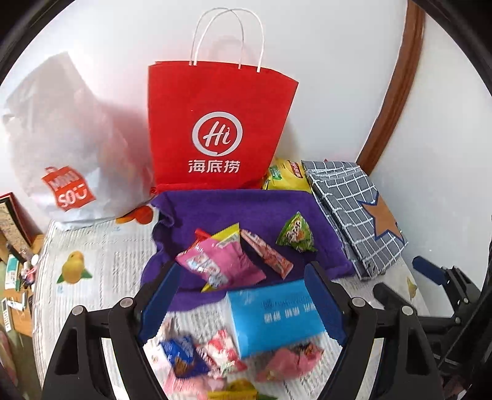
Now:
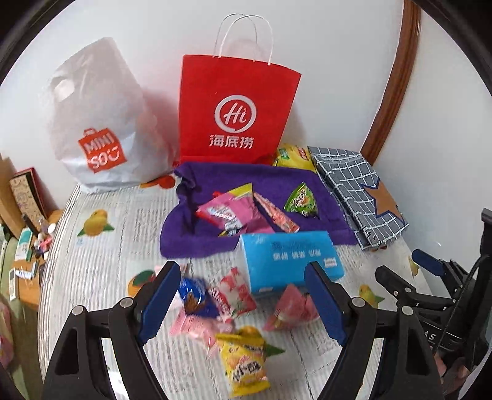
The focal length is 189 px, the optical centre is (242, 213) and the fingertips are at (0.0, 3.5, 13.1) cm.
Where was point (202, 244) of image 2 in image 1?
[185, 301]
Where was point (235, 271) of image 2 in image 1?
[223, 334]
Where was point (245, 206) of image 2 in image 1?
[231, 257]
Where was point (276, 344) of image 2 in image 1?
[268, 392]
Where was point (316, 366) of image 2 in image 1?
out of view
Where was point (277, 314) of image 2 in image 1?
[269, 370]
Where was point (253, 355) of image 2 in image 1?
out of view
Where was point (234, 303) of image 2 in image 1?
[224, 365]
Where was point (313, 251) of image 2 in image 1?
[308, 304]
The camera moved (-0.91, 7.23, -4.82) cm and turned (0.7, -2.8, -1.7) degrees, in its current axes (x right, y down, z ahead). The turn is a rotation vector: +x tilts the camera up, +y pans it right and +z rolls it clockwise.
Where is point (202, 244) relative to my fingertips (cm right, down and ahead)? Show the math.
In image 1: (185, 301)
Lens distortion: too large to triangulate
Depth ≈ 27.6 cm
Right of the camera ≈ -6.0 cm
Down from the camera ≈ 4.5 cm
Offset = (right, down, depth) - fingertips = (-6.0, 4.5, 27.6) - (0.0, 3.5, 13.1) = (-6.0, 1.0, 14.5) cm
Would the fingertips close on that exact spot? no
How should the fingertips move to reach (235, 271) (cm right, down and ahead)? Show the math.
In image 1: (223, 334)
Lens distortion: too large to triangulate
Depth ≈ 24.4 cm
Right of the camera ≈ -1.0 cm
Down from the camera ≈ 7.7 cm
Offset = (right, down, depth) - fingertips = (-1.0, 7.7, 24.4) - (0.0, 3.5, 13.1) = (-1.0, 4.2, 11.3) cm
Would the fingertips close on that exact spot? no
